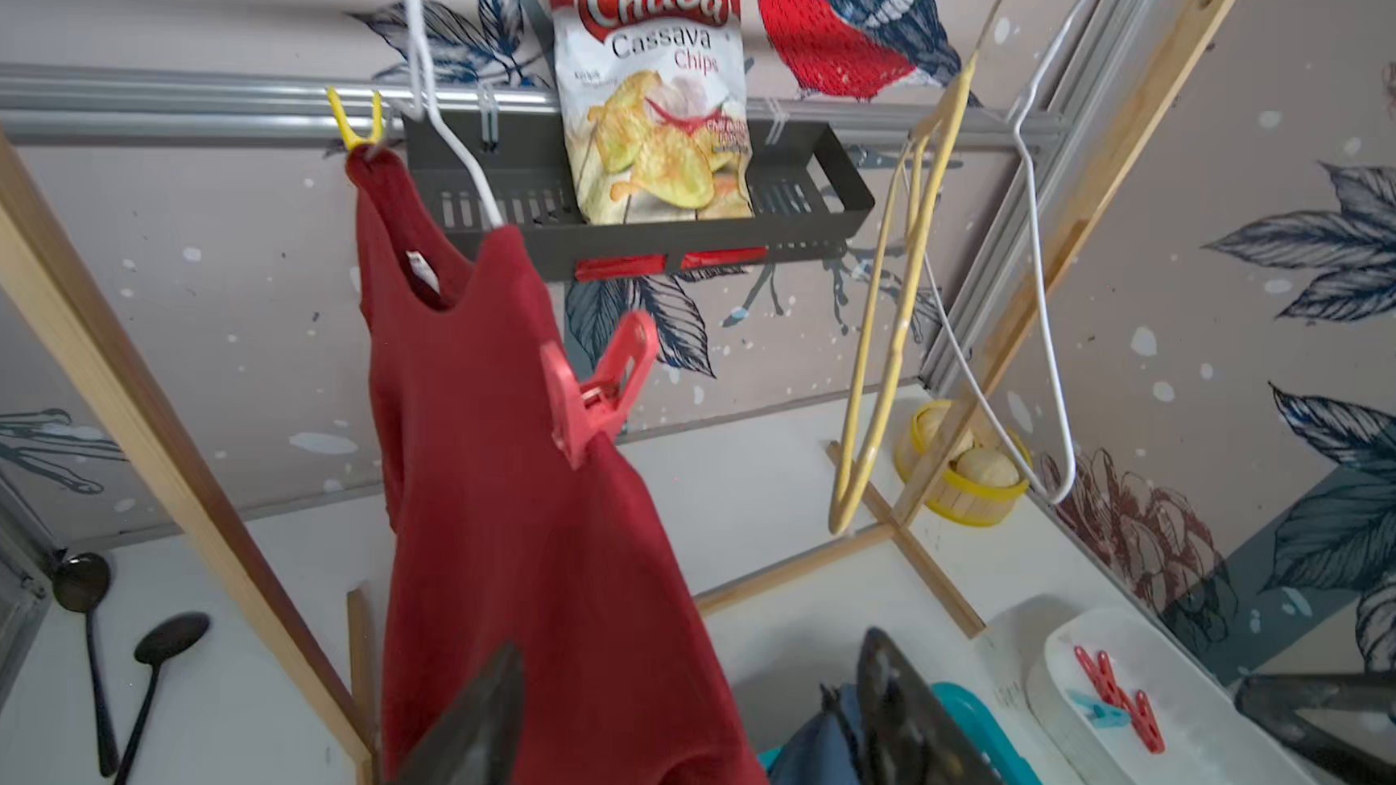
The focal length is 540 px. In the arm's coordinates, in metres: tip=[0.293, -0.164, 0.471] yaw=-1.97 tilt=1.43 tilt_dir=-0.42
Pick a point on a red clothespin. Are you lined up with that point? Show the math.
Red clothespin: at (599, 390)
Where the gripper would land, going straight down: below the image
Error right in the image ≈ -0.022 m
Error up in the image ≈ 0.060 m
Image right, in the arm's axes = (cos(yaw), sin(yaw)) = (cos(-1.97), sin(-1.97)) = (-0.389, -0.921)
Image up, in the arm's axes = (-sin(yaw), cos(yaw)) = (0.921, -0.389)
Move = error right · image right + error up · image up = -0.022 · (-0.389, -0.921) + 0.060 · (0.921, -0.389) = (0.064, -0.003) m
Goal = tip + move = (0.293, -0.164) + (0.064, -0.003) = (0.357, -0.167) m
Distance to move = √(0.064² + (-0.003)²) = 0.064 m
Lined up (within 0.02 m)? 0.064 ≥ 0.02, so no
